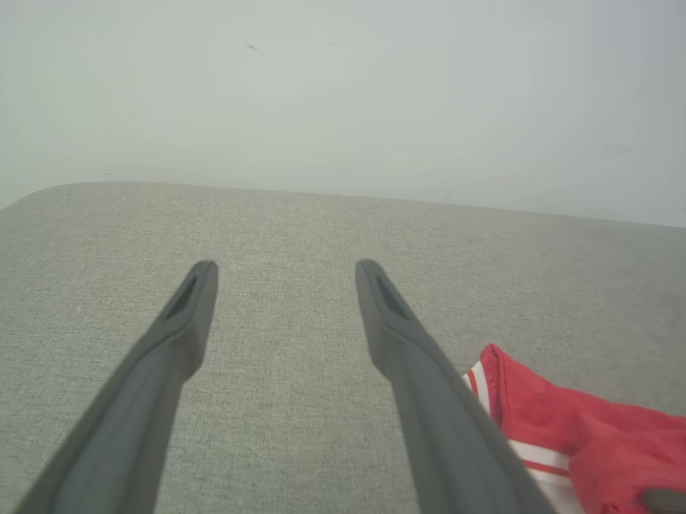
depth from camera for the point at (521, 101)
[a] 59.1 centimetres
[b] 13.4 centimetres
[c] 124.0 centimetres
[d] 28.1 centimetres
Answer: a
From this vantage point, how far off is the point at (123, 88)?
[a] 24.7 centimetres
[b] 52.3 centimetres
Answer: b
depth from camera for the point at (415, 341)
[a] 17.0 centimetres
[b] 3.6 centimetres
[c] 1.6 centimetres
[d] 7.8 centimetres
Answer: d
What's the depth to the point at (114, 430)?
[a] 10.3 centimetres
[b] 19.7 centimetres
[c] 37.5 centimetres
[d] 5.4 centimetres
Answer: d
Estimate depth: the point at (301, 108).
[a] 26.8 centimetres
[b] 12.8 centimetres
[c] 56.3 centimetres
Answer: c
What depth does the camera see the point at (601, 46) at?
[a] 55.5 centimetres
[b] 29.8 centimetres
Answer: a
